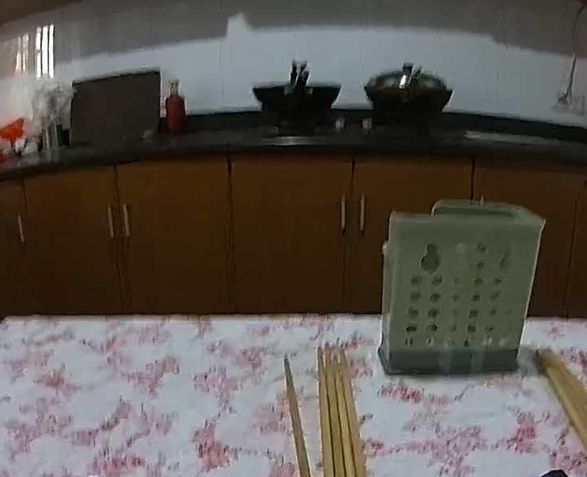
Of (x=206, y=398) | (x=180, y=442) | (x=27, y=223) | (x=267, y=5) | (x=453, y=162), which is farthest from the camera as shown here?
(x=267, y=5)

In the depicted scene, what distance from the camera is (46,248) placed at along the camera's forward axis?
5.420ft

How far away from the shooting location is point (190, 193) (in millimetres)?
1580

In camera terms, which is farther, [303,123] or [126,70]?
[126,70]

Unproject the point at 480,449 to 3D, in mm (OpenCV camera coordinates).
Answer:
(135, 149, 317)

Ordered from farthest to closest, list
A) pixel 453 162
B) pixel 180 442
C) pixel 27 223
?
1. pixel 27 223
2. pixel 453 162
3. pixel 180 442

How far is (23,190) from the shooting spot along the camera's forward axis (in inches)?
63.12

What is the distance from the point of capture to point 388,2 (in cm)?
192.9

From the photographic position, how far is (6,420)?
35.7 cm

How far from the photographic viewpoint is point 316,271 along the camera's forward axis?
5.333 feet

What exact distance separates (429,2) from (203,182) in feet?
4.061

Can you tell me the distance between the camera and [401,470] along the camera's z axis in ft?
0.992

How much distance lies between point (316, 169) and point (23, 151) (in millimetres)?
1404

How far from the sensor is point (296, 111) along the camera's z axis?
170.4 cm

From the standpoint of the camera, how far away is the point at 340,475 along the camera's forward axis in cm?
29.7

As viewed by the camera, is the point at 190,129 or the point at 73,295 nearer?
the point at 73,295

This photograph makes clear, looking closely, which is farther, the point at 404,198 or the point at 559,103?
the point at 559,103

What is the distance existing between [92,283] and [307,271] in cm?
76.4

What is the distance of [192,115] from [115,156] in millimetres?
592

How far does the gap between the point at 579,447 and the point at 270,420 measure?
0.801ft

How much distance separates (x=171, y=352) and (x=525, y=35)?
209.1 centimetres

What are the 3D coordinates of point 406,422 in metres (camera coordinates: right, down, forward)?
(0.087, 0.140, 0.357)

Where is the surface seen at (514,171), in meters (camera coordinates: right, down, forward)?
(0.708, -0.241, 1.505)
